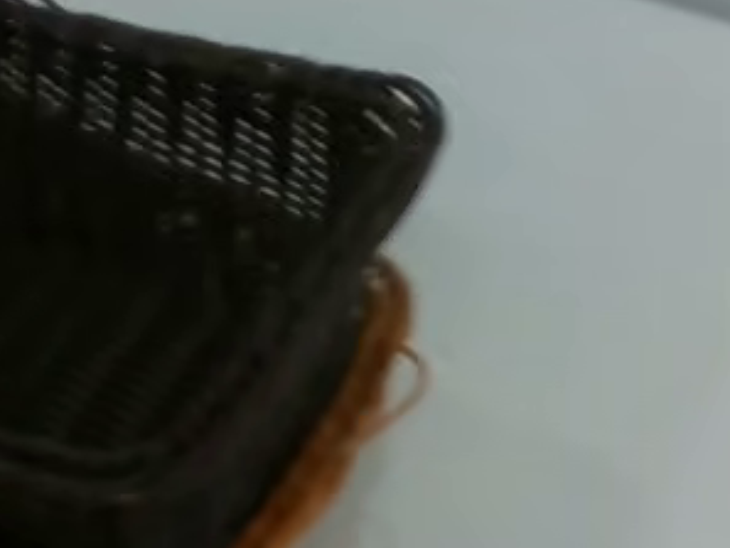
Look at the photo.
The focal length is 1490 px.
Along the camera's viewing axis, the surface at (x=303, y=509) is 0.477 meters out.
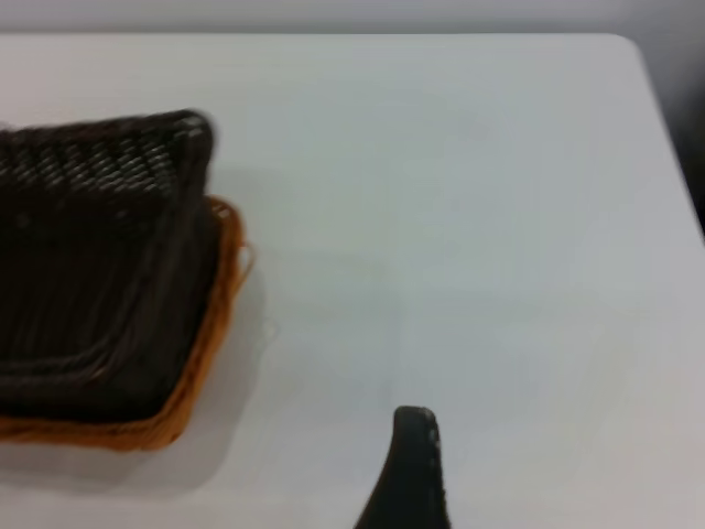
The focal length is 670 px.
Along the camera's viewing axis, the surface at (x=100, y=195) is 0.506 meters out.
